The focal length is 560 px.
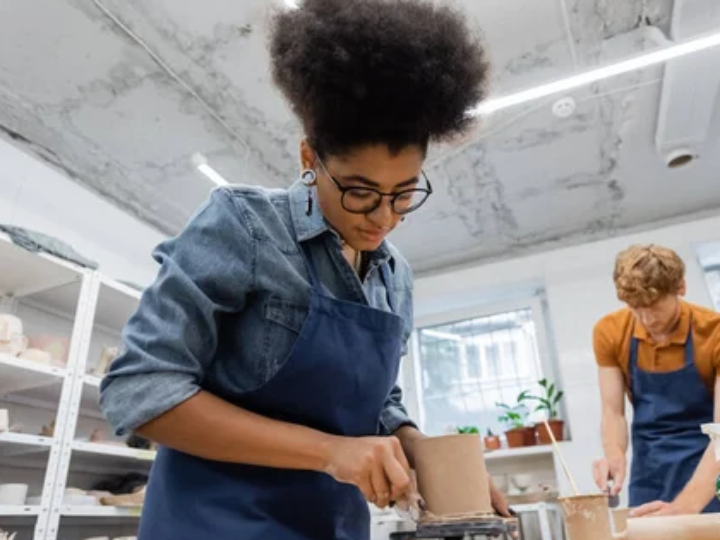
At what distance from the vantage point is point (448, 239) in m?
4.19

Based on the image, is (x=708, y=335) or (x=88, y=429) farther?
(x=88, y=429)

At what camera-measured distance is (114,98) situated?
2.85 m

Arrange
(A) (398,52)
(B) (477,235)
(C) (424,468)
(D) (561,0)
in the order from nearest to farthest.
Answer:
(C) (424,468) → (A) (398,52) → (D) (561,0) → (B) (477,235)

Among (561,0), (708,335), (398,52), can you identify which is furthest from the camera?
(561,0)

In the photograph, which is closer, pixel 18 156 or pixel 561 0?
pixel 561 0

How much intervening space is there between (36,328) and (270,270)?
2.62 metres

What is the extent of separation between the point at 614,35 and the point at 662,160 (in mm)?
1124

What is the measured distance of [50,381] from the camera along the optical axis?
8.09 ft

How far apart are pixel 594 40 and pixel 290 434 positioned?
2.51 metres

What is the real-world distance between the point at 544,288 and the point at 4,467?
3577 mm

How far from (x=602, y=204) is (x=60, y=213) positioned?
11.1 ft

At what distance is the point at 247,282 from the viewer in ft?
2.51

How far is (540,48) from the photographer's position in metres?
2.55

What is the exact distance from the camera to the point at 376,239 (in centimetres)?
89

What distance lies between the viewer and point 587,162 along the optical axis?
3355 mm

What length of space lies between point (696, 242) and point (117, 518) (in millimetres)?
3965

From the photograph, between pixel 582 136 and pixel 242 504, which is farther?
pixel 582 136

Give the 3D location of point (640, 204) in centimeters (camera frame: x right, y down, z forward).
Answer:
(198, -46, 378)

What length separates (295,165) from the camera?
334cm

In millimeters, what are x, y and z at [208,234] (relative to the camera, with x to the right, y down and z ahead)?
(-198, -47, 773)

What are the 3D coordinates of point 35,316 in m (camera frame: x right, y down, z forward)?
(-1.58, 0.23, 2.94)

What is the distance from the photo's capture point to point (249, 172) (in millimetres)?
3401
